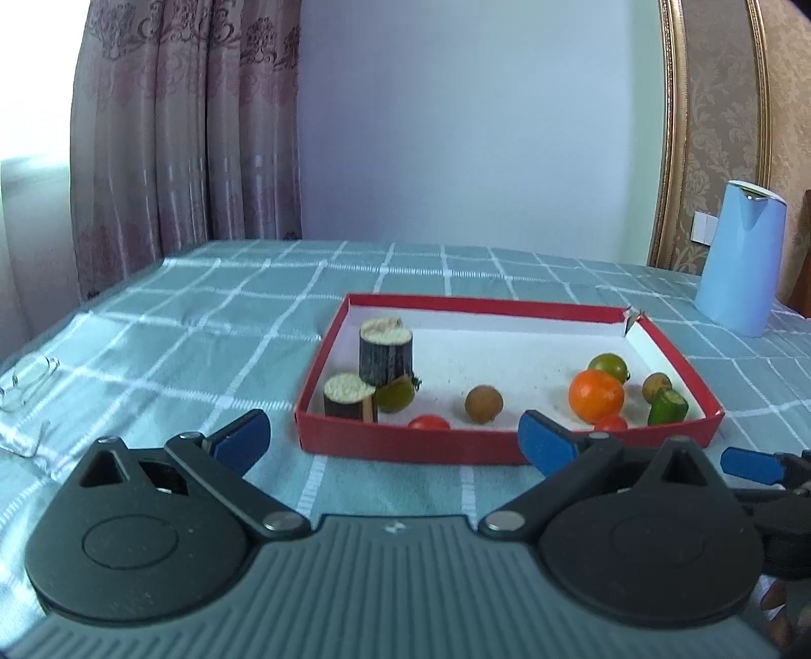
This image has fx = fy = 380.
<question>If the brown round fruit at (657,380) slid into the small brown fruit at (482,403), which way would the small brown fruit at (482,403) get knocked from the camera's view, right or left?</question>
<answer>Left</answer>
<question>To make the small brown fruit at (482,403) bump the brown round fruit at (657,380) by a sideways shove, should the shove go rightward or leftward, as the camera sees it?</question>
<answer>Rightward</answer>
